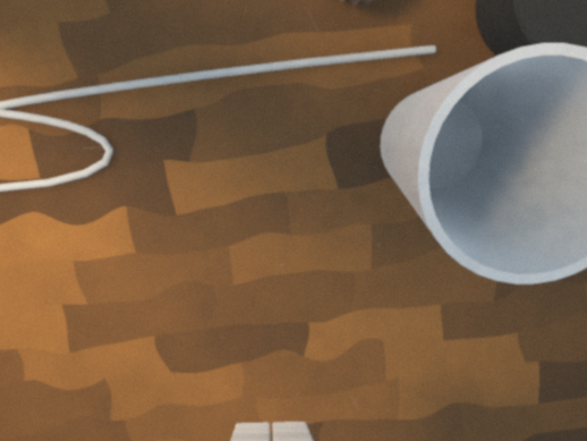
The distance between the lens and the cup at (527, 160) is 0.191 meters.
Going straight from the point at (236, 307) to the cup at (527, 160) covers 0.141 meters.
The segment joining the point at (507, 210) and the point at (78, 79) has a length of 0.182 meters.
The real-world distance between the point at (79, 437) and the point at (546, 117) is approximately 0.256 meters.
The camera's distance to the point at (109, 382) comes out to 0.242 meters.
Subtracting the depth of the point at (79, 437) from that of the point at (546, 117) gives -0.074 meters.
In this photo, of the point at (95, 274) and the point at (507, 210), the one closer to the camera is the point at (507, 210).
